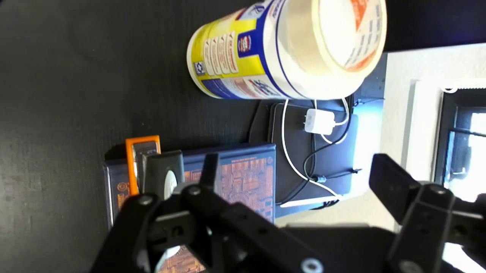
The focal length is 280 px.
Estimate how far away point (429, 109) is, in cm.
213.3
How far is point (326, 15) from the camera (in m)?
0.210
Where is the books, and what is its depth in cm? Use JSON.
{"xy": [246, 178], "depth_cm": 39.6}
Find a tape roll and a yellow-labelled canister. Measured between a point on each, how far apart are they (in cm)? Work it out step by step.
Tape roll: at (306, 36), depth ≈ 20.9 cm
Yellow-labelled canister: at (231, 53), depth ≈ 29.0 cm
Offset in the image plane ≈ 6.1 cm
Depth offset = 29.0 - 20.9 = 8.1 cm
Distance = √(offset in the image plane² + depth offset²) = √(6.1² + 8.1²) = 10.1 cm
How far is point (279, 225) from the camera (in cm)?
51.2
